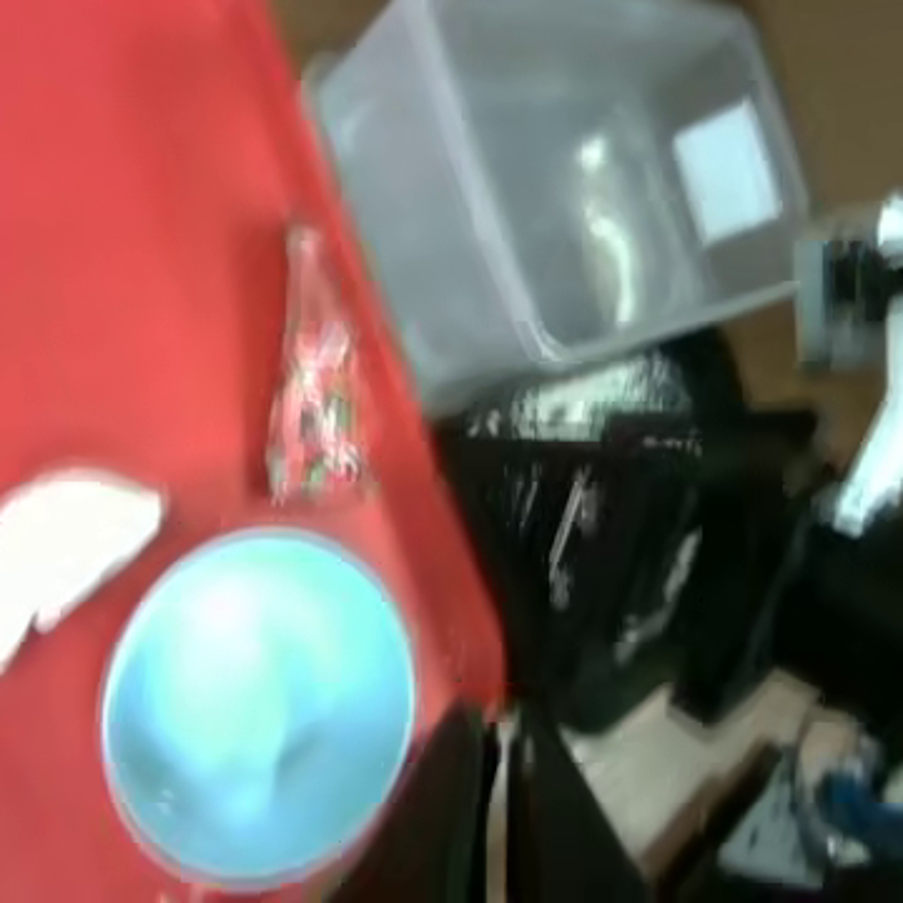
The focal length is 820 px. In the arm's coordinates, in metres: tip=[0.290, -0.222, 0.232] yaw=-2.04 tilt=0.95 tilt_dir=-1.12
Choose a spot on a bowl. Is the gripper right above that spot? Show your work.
Bowl: pixel (259, 693)
Going straight down, the gripper lands at: (28, 682)
Gap right in the picture ≈ 0.085 m
Gap up in the picture ≈ -0.004 m
Picture right, in the arm's axes = (cos(yaw), sin(yaw)) = (cos(-2.04), sin(-2.04)) = (-0.452, -0.892)
Picture up, in the arm's axes = (-sin(yaw), cos(yaw)) = (0.892, -0.452)
Move = gap right × picture right + gap up × picture up = 0.085 × (-0.452, -0.892) + (-0.004) × (0.892, -0.452) = (-0.042, -0.074) m
Target = tip + move = (0.290, -0.222) + (-0.042, -0.074) = (0.248, -0.296) m
Distance to move = √((-0.042)² + (-0.074)²) = 0.085 m
Lined up (within 0.02 m)? 0.085 ≥ 0.02, so no
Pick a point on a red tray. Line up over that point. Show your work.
Red tray: pixel (8, 174)
Going straight down, the gripper lands at: (28, 682)
Gap right in the picture ≈ -0.033 m
Gap up in the picture ≈ 0.183 m
Picture right, in the arm's axes = (cos(yaw), sin(yaw)) = (cos(-2.04), sin(-2.04)) = (-0.452, -0.892)
Picture up, in the arm's axes = (-sin(yaw), cos(yaw)) = (0.892, -0.452)
Move = gap right × picture right + gap up × picture up = -0.033 × (-0.452, -0.892) + 0.183 × (0.892, -0.452) = (0.178, -0.053) m
Target = tip + move = (0.290, -0.222) + (0.178, -0.053) = (0.468, -0.275) m
Distance to move = √(0.178² + (-0.053)²) = 0.186 m
Already lined up (within 0.02 m)? 0.186 ≥ 0.02, so no
